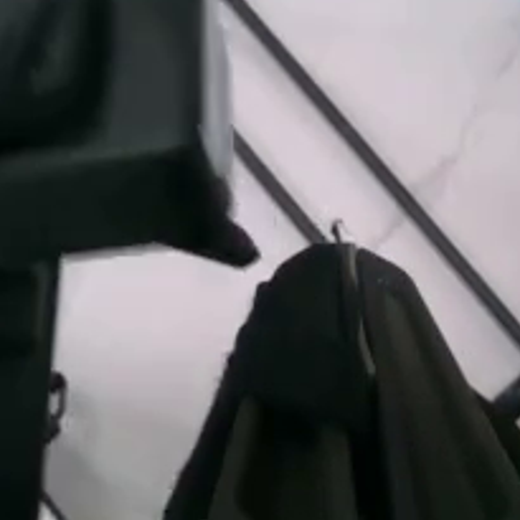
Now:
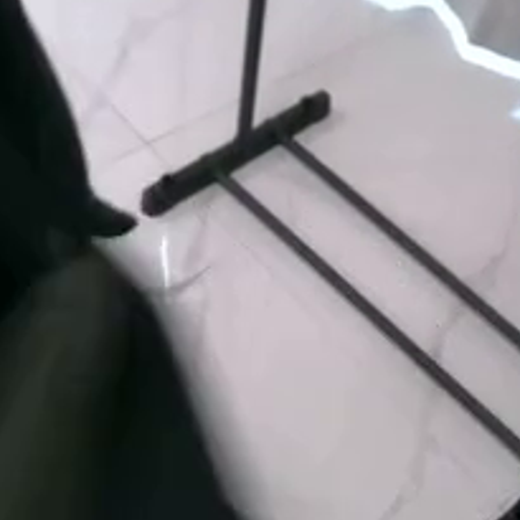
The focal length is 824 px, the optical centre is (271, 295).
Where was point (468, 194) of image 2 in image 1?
[428, 76]
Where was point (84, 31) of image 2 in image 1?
out of view
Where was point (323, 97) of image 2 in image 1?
out of view
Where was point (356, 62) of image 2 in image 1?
out of view
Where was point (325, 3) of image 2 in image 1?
out of view
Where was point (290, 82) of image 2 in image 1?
out of view
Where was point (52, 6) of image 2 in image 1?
out of view
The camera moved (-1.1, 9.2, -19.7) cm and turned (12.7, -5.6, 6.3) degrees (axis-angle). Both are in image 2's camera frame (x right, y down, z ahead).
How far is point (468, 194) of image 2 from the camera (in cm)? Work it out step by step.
Same point in image 1: (428, 76)
Lens distortion: small
With the camera's turn undone = (428, 76) rotated by (-12.7, 5.6, -6.3) degrees = (491, 241)
Disparity in y = 241 − 194 = 47 px
Pixels from centre = 241 − 295 = -54 px
Depth = (focal length × move down − pixels from centre × move ahead) / disparity = (824 × 9.2 − (-54) × (-19.7)) / 47 = (7580.8 − 1063.8) / 47 = 6517 / 47 = 138.7 cm
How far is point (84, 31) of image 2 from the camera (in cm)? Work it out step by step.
Same point in image 1: out of view, so can't triangulate
Depth by eye ≈ 151.5 cm
